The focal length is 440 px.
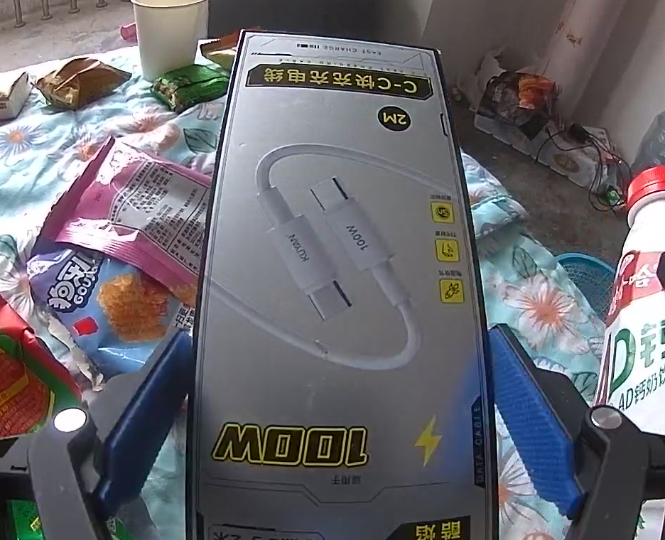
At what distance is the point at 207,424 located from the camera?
0.323 feet

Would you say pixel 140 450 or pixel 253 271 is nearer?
pixel 140 450

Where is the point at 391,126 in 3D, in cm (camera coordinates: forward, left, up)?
(13.7, -1.9, 4.7)

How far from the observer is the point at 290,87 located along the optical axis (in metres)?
0.139

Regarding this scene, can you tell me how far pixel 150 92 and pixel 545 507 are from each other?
43.0 cm

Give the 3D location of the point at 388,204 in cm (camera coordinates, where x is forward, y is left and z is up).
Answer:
(12.6, -1.6, 1.9)

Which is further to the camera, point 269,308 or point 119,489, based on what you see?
point 269,308

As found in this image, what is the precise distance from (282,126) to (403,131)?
1.56 inches

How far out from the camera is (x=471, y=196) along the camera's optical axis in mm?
318

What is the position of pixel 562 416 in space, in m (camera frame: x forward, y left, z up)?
(0.075, -0.045, -0.031)

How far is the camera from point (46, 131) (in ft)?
0.936

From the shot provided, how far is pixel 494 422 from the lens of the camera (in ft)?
0.342

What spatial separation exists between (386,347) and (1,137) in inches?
13.84

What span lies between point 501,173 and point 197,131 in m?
1.135

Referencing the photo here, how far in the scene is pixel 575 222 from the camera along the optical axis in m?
1.152

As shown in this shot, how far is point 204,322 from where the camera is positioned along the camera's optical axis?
109 millimetres

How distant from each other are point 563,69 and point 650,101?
0.376 m

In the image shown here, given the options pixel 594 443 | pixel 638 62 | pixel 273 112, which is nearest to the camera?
pixel 594 443

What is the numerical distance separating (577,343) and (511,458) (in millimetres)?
101

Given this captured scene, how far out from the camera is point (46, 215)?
23.9 centimetres

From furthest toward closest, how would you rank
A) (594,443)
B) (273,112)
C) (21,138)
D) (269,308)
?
(21,138), (273,112), (269,308), (594,443)

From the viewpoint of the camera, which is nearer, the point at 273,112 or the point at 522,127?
the point at 273,112

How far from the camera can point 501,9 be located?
1.310 m
